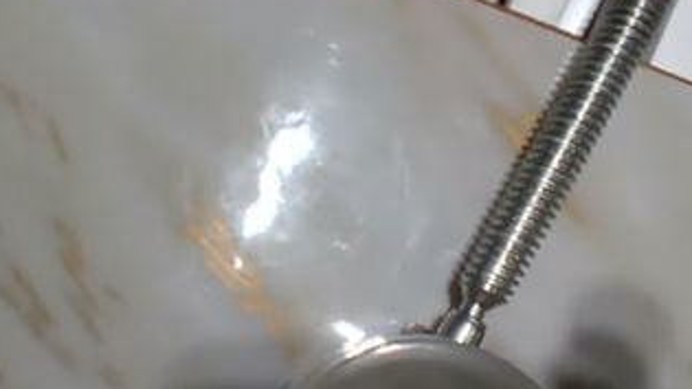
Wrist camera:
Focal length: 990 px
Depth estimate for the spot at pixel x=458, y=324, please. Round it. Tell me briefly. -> Looks like 28 cm.
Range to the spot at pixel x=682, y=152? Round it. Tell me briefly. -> It's roughly 30 cm from the lens.
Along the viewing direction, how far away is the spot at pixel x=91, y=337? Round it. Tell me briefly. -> About 28 cm from the camera.
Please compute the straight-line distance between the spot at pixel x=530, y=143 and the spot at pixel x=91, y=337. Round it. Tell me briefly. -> 14 cm
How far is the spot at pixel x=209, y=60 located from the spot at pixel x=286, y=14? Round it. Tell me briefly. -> Best guess: 3 cm.
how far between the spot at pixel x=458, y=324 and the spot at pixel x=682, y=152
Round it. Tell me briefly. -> Around 9 cm.
